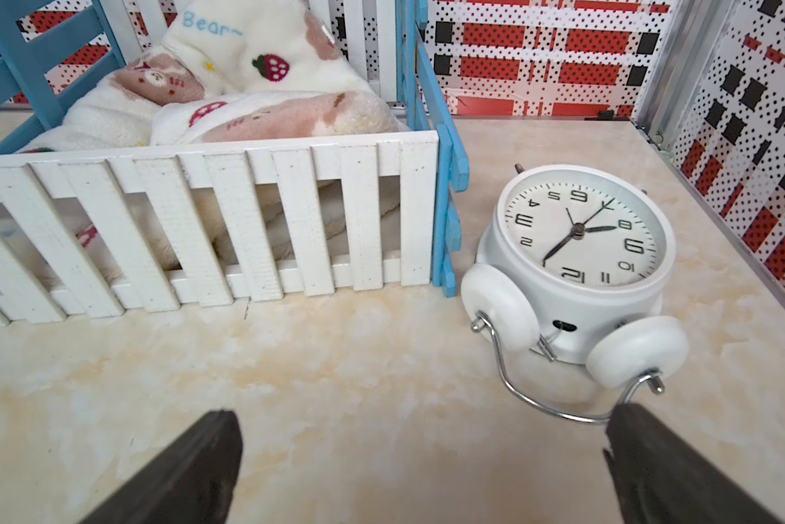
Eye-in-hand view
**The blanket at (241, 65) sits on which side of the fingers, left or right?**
left

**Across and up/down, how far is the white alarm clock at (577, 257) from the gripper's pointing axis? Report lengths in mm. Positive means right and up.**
90, -35

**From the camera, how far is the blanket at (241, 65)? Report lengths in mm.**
379

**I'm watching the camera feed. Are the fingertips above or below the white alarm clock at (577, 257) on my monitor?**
below

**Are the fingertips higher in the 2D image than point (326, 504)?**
yes

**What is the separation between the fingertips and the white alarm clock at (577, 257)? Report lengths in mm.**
162

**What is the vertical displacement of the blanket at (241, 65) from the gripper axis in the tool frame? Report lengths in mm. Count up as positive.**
37

